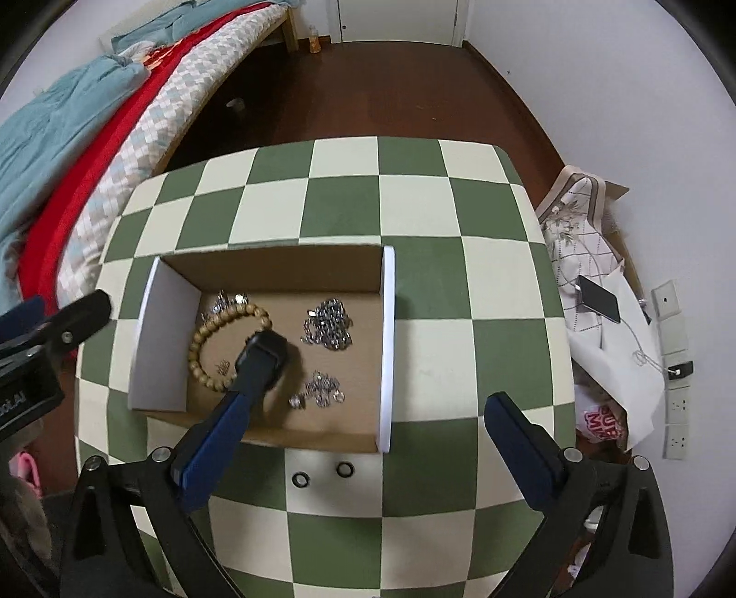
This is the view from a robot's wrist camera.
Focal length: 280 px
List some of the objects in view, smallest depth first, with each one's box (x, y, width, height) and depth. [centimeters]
1. black ring: [292, 472, 18, 17], 19.1 cm
2. cardboard box: [128, 245, 267, 208], 21.9 cm
3. silver chain necklace: [301, 298, 51, 53], 22.3 cm
4. wooden bead bracelet: [188, 303, 84, 89], 22.5 cm
5. black smartphone: [577, 275, 44, 48], 47.3 cm

